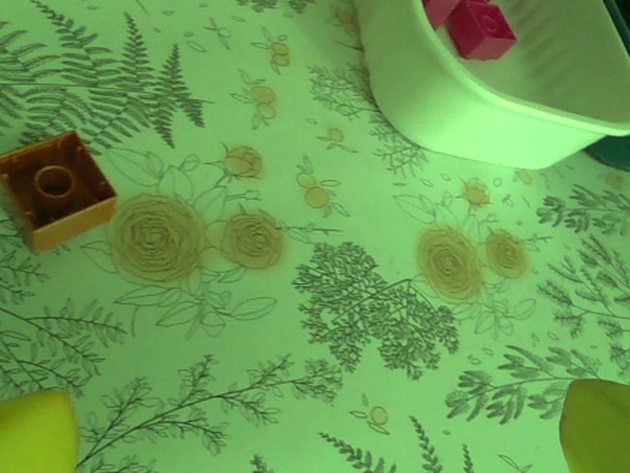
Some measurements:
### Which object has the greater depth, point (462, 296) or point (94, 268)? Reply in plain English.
Point (462, 296) is farther.

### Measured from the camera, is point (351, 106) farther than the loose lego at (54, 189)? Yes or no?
Yes

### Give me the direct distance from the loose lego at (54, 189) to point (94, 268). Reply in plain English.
Just about 33 mm.

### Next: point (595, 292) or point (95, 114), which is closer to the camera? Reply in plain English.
It's point (95, 114).

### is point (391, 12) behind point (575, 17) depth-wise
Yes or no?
No

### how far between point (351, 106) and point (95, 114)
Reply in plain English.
The distance is about 136 mm.

